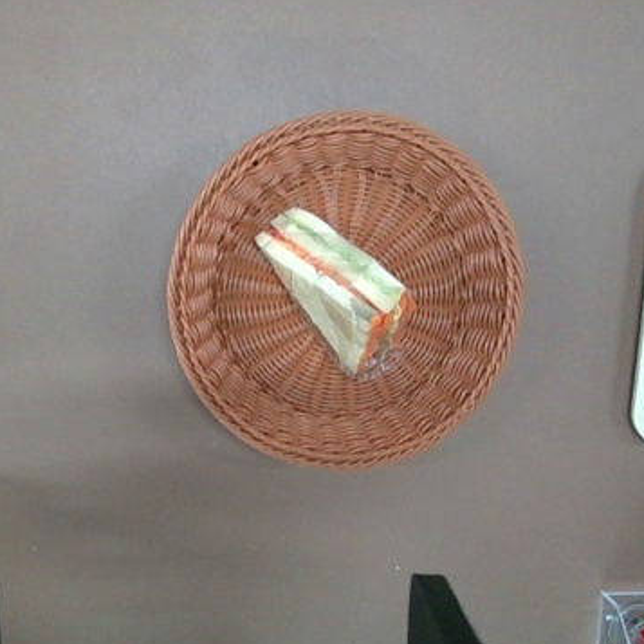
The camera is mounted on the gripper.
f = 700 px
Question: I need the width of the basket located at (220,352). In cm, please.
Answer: ~29.0 cm

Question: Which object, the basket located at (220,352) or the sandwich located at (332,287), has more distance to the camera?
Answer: The basket

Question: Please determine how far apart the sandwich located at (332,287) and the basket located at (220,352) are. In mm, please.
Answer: ~134 mm

